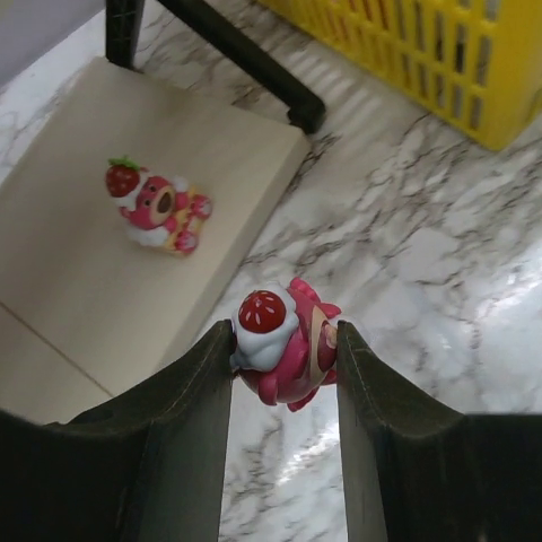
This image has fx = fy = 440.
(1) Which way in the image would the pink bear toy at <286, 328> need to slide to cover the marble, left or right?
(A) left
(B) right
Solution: B
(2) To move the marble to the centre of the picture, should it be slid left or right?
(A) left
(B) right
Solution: A
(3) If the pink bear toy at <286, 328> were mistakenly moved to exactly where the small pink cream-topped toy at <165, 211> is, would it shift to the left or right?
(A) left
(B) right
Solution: A
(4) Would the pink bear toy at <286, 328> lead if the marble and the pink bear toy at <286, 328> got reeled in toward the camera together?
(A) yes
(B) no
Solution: A
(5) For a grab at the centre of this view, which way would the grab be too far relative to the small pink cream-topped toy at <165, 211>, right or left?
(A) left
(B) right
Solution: B
